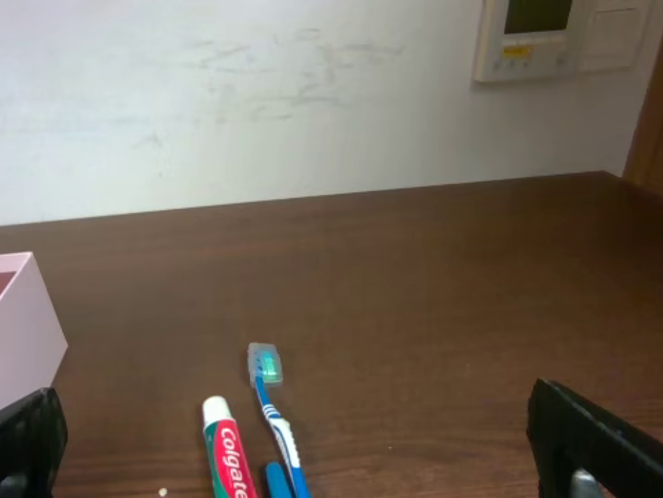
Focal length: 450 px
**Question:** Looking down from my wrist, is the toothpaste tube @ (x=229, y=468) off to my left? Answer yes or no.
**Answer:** Yes.

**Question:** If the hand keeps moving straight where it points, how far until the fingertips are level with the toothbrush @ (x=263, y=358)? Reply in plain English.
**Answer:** Moving straight along its axis, the tool tip reaches the level of the toothbrush @ (x=263, y=358) after 19.8cm.

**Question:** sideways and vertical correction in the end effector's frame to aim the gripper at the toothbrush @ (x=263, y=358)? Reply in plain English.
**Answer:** To center the toothbrush @ (x=263, y=358) on the tool axis, the gripper moves 1.3cm left and 14.3cm down.

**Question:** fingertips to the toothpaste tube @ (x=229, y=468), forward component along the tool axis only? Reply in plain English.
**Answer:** The forward offset of the toothpaste tube @ (x=229, y=468) from the gripper's fingertips along the tool axis is 10.4cm.

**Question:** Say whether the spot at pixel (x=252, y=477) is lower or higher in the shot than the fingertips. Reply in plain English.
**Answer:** The spot at pixel (x=252, y=477) is lower in the shot.

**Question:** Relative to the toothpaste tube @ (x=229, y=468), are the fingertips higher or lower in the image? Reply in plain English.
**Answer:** In the image, the fingertips appear higher than the toothpaste tube @ (x=229, y=468).

